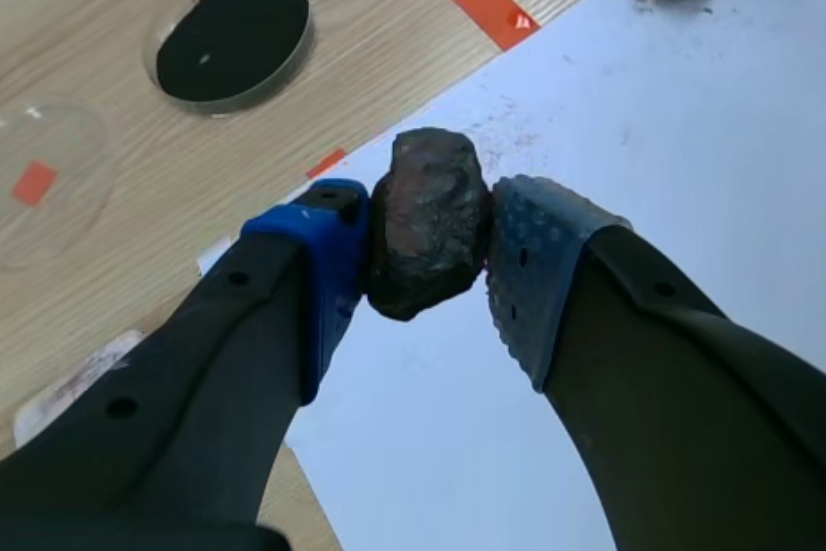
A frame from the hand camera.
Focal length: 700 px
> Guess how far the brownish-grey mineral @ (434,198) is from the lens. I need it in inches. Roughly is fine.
5 in
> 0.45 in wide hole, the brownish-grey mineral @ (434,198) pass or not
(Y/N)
N
